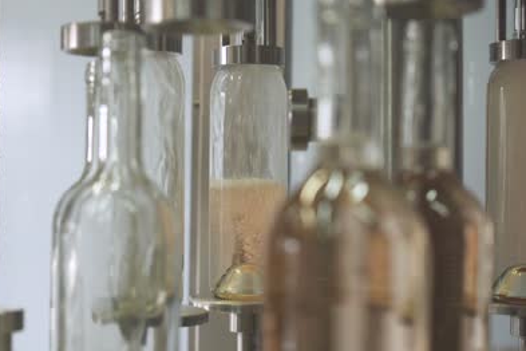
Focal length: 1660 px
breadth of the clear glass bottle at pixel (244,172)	0.07 m
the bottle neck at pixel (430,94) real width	0.03 m
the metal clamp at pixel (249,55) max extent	0.06 m
